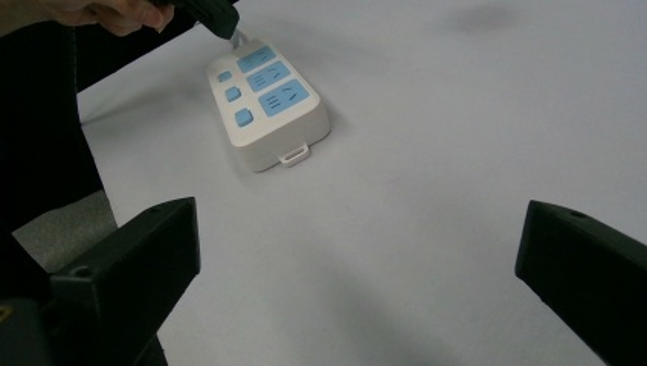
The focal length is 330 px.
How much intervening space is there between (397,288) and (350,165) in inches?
3.53

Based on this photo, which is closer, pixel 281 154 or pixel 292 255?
pixel 292 255

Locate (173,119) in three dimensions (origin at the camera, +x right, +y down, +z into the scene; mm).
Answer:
(-155, -65, 342)

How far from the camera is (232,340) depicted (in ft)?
0.562

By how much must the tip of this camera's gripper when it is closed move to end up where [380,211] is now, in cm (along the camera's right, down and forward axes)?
(2.5, 1.0, 8.0)

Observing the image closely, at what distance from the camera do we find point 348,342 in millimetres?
153

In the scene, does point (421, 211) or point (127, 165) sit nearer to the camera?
point (421, 211)

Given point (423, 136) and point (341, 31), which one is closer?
point (423, 136)

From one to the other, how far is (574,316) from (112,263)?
0.314 feet

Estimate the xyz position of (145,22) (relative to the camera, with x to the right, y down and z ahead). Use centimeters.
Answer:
(-14.5, -13.2, 27.0)

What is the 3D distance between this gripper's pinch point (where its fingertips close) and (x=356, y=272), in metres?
0.074

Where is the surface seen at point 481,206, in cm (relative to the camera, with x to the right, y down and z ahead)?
(8.4, 1.3, 17.5)

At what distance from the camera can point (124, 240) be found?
7.1 cm

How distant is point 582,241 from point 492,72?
0.202 metres

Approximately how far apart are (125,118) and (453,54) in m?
0.355

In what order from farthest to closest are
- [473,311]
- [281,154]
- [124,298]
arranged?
[281,154], [473,311], [124,298]

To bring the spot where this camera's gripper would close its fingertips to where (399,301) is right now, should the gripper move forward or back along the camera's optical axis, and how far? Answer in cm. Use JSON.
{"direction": "forward", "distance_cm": 4.5}

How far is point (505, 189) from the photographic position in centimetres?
17.6

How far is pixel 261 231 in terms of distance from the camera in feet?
0.693

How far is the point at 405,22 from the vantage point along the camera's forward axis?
317mm

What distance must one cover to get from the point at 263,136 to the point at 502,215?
0.494ft

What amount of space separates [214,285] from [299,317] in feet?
0.198

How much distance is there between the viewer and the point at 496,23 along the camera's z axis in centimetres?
27.0

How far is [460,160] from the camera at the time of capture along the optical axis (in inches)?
7.74

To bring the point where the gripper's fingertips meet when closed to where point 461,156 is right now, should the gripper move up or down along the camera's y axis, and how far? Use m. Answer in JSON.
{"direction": "up", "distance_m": 0.022}

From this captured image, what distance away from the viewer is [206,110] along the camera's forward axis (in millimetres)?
331

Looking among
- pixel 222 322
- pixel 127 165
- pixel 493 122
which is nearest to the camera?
pixel 222 322
